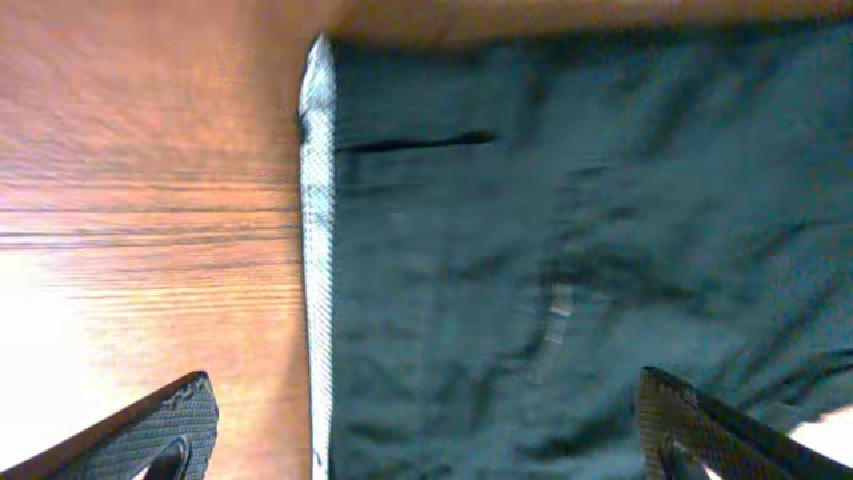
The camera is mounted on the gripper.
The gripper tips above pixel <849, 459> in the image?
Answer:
yes
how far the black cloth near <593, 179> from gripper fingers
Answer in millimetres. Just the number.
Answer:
156
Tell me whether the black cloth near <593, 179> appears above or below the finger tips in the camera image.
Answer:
above
